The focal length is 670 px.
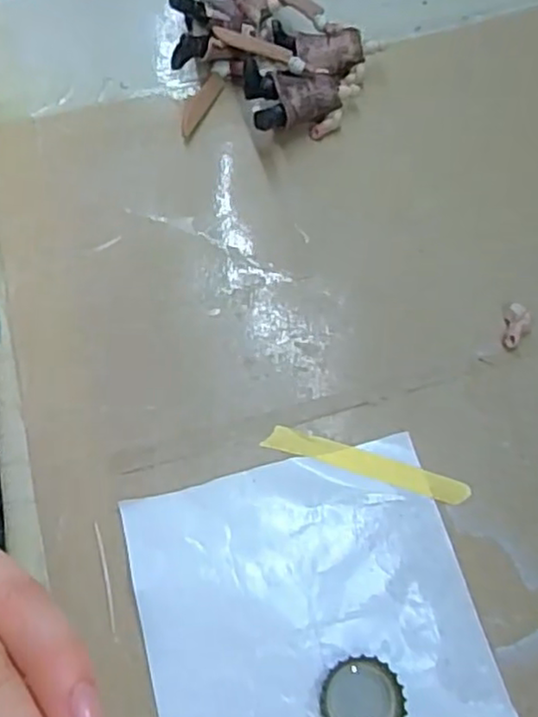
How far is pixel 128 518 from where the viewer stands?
262 millimetres

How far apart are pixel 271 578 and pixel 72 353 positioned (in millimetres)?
130

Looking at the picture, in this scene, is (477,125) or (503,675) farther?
(477,125)

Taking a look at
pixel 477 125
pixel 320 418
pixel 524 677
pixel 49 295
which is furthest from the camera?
pixel 477 125

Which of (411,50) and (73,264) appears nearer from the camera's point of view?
(73,264)

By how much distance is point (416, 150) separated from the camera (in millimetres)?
336

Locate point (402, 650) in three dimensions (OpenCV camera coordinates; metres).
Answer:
(0.048, 0.105, 0.244)

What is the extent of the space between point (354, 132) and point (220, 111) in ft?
0.234

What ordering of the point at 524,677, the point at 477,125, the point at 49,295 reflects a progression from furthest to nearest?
1. the point at 477,125
2. the point at 49,295
3. the point at 524,677

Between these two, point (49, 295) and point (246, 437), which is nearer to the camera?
point (246, 437)

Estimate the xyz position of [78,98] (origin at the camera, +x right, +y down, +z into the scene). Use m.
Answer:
(-0.103, -0.140, 0.359)

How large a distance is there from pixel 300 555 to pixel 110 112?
0.247 meters

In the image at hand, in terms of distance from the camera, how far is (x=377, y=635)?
24.6 cm

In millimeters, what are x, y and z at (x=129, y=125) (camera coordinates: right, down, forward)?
(-73, -122, 348)

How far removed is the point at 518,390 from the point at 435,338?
4.1cm

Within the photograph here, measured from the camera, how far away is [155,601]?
0.251 metres

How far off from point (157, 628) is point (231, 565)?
0.113ft

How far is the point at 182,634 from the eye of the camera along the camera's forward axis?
24.6cm

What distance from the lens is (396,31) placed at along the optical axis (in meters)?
0.377

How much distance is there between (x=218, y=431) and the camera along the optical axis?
10.96 inches

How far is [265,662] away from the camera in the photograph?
0.795 ft

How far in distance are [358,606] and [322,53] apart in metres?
0.267

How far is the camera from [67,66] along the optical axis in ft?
1.204
